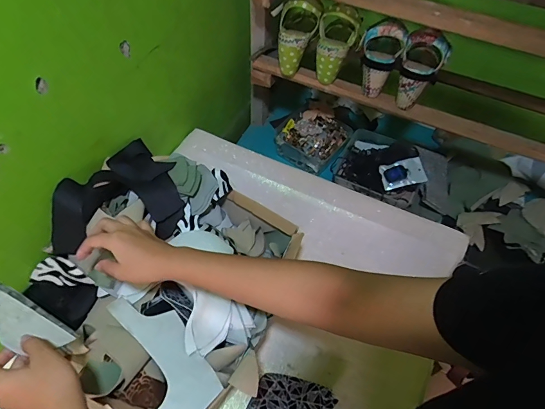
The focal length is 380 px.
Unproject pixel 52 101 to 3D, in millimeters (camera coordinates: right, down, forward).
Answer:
(-287, -135, 490)

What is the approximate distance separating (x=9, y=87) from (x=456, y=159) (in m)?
0.937

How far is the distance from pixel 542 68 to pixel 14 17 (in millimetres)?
1034

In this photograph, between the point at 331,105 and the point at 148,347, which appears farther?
the point at 331,105

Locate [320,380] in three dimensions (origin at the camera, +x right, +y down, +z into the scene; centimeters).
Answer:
(7.2, 26.6, 56.8)

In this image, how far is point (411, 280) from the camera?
0.357 m

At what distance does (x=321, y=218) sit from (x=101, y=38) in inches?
18.75

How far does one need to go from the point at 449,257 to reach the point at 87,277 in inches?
24.33

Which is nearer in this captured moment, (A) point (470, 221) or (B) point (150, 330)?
(B) point (150, 330)

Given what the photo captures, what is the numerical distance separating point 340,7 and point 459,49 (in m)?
0.322

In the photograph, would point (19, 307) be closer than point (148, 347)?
Yes

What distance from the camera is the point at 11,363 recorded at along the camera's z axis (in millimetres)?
407

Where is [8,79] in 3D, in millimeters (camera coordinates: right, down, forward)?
(-298, -141, 424)

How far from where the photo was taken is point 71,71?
0.501 metres

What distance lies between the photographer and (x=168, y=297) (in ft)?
1.751

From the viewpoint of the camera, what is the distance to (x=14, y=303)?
0.431 metres

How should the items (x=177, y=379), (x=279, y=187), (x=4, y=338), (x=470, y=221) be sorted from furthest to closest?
(x=470, y=221), (x=279, y=187), (x=177, y=379), (x=4, y=338)

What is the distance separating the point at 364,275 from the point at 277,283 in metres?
0.097

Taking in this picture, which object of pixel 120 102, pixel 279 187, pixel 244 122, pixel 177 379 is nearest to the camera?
pixel 177 379

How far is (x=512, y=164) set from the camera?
1.030 m

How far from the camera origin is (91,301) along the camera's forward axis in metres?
0.583

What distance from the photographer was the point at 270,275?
430 millimetres

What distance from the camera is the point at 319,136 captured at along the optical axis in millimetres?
973
